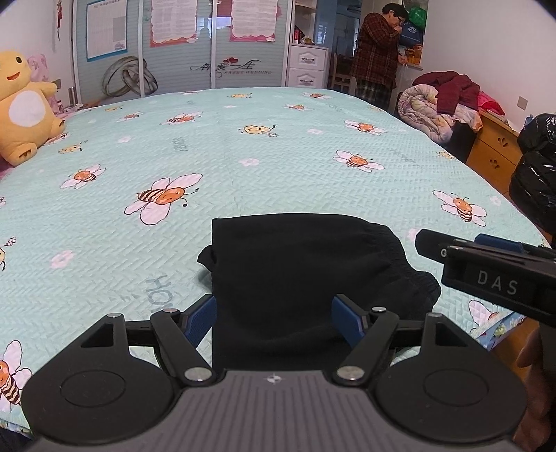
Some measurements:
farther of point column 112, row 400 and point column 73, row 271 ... point column 73, row 271
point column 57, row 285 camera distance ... 309 millimeters
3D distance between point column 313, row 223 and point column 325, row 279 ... 96 millimeters
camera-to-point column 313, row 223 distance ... 372 millimeters
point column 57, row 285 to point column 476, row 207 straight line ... 997 millimeters
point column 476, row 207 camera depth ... 573 millimeters
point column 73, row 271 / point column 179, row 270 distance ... 201 millimeters
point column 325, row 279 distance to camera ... 309 millimeters
